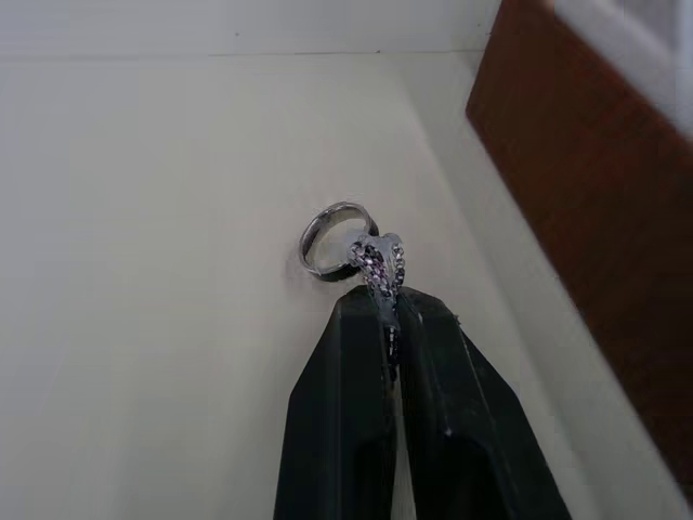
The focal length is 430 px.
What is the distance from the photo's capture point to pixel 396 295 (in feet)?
0.293

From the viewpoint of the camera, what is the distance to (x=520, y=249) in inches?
5.32

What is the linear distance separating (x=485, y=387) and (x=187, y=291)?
8.4cm

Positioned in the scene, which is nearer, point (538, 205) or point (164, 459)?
point (164, 459)

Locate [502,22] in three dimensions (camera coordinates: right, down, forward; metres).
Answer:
(0.052, -0.079, 0.140)

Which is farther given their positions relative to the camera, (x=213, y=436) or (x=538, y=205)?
(x=538, y=205)

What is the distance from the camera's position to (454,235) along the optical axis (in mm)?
138

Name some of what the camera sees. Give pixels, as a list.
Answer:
- chain (374, 264)

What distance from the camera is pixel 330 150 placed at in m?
0.161

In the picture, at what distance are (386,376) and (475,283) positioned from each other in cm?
7.0

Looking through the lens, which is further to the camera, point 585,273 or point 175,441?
point 585,273

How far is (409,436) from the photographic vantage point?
0.242 ft

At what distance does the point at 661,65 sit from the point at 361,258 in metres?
0.076

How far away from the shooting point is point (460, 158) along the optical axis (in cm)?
16.4

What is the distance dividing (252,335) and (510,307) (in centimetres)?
7.2

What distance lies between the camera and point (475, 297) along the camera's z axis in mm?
123

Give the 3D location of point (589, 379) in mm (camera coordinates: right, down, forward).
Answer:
(63, 31, 109)

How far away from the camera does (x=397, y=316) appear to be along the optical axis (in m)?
0.087
